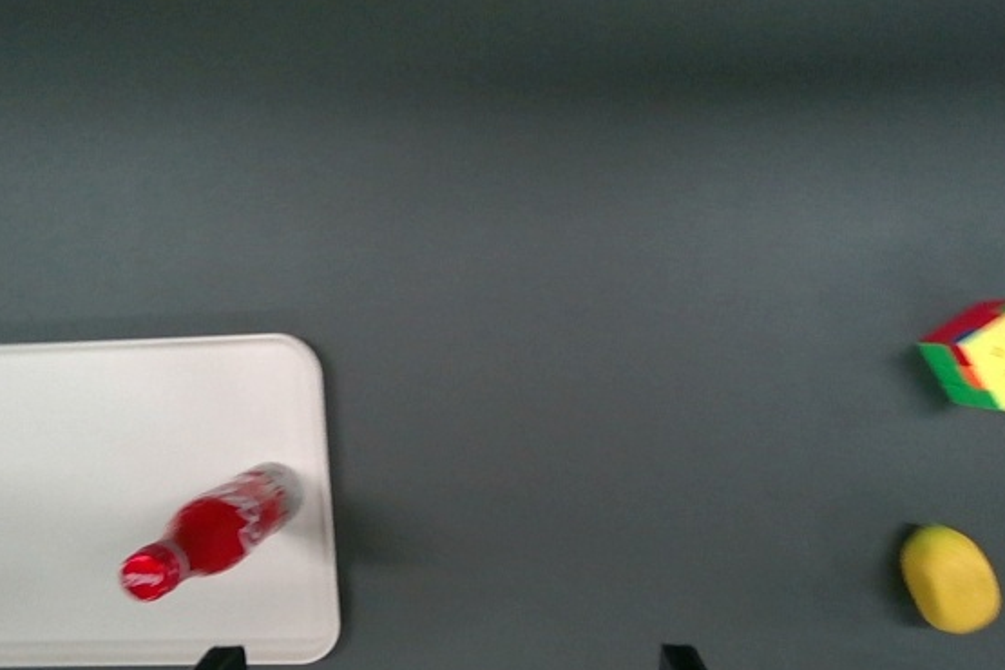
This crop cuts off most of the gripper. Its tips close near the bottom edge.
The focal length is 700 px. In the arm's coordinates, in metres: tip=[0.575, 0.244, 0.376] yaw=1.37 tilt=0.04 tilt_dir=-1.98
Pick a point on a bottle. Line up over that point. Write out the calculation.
Bottle: at (230, 518)
Going straight down, the gripper lands at: (501, 427)
Offset right in the picture ~ -0.166 m
Offset up in the picture ~ -0.040 m
Picture right, in the arm's axes = (cos(yaw), sin(yaw)) = (cos(1.37), sin(1.37)) = (0.199, 0.980)
Picture up, in the arm's axes = (-sin(yaw), cos(yaw)) = (-0.980, 0.199)
Move = offset right * picture right + offset up * picture up = -0.166 * (0.199, 0.980) + (-0.040) * (-0.980, 0.199) = (0.006, -0.171) m
New position = tip + move = (0.575, 0.244) + (0.006, -0.171) = (0.581, 0.073) m
Length of the move = sqrt(0.006**2 + (-0.171)**2) = 0.171 m
Lined up before moving (within 0.02 m)? 0.171 >= 0.02, so no
